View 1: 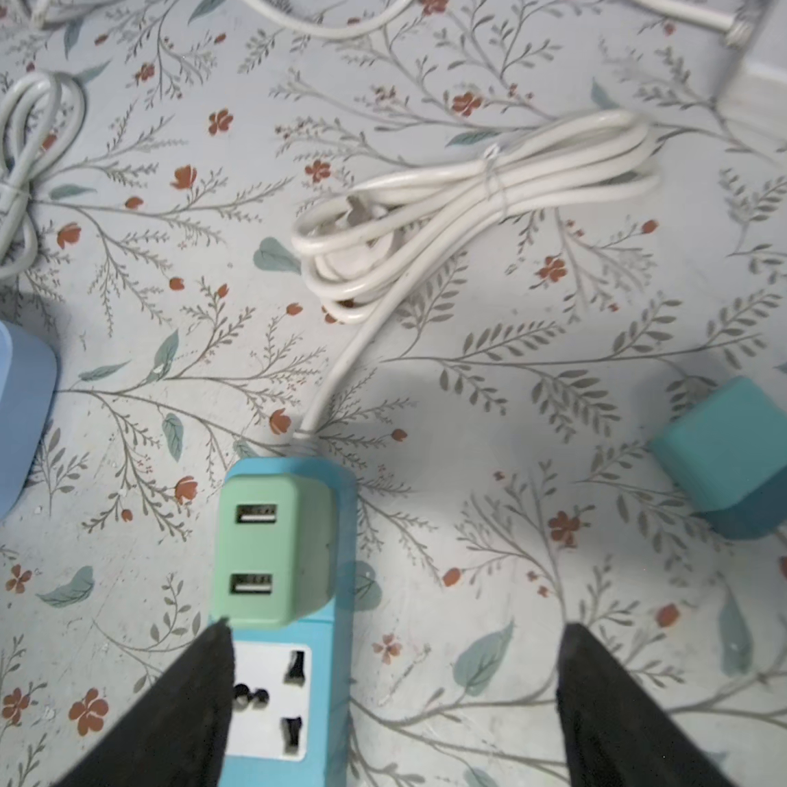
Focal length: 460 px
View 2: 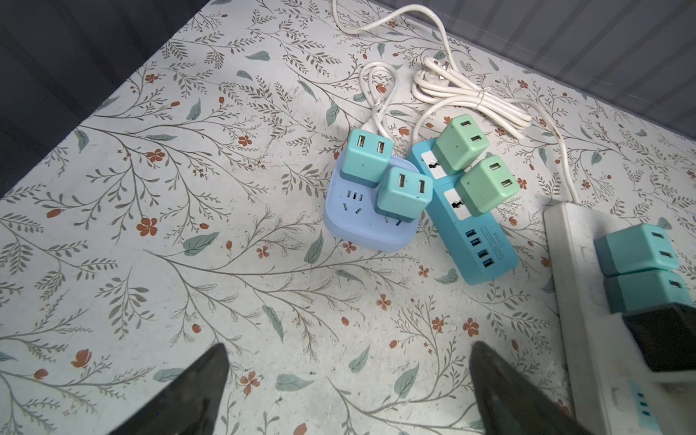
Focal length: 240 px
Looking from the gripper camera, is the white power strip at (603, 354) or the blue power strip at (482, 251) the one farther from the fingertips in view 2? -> the white power strip
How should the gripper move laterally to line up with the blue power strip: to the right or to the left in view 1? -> left
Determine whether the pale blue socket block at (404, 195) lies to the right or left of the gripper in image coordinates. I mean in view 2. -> right
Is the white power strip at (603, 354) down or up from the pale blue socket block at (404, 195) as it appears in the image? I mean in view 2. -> down
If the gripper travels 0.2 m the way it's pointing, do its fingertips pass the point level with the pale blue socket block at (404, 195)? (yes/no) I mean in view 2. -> yes
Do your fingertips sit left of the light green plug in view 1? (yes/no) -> no
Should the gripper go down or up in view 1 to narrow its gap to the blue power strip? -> down
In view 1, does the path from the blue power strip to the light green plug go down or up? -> up
